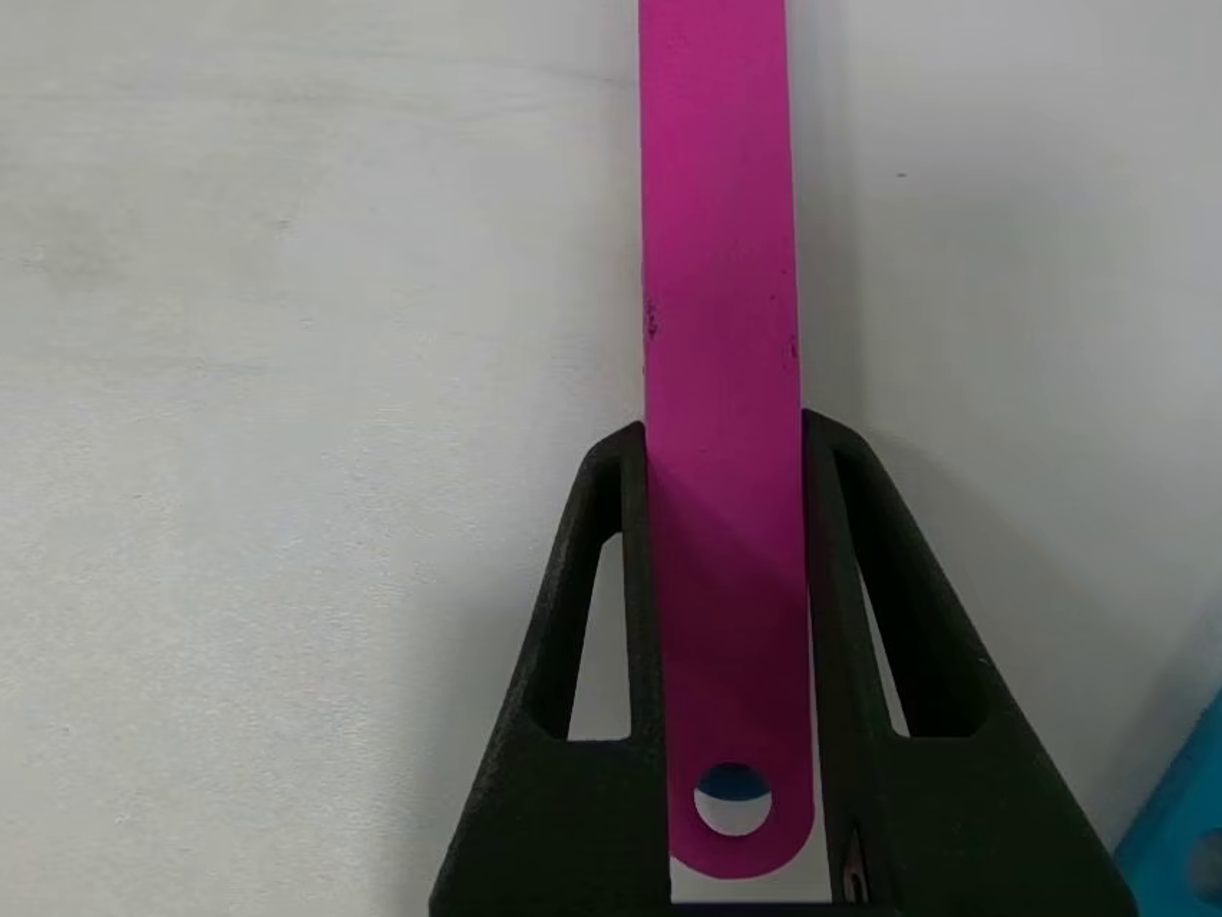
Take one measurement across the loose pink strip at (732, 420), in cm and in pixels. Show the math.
Real span: about 1.9 cm
Edge pixels: (646, 424), (801, 418)
Span in the image = sqrt((801 - 646)^2 + (424 - 418)^2) = 155 px
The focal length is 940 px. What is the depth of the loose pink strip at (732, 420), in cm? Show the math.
Depth = focal length * real span / span in the image = 940 * 1.9 / 155 = 11.5 cm
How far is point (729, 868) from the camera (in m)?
0.118
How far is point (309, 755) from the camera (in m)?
0.124
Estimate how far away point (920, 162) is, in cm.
13.5
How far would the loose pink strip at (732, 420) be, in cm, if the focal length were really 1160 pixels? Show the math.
Depth = focal length * real span / span in the image = 1160 * 1.9 / 155 = 14.2 cm
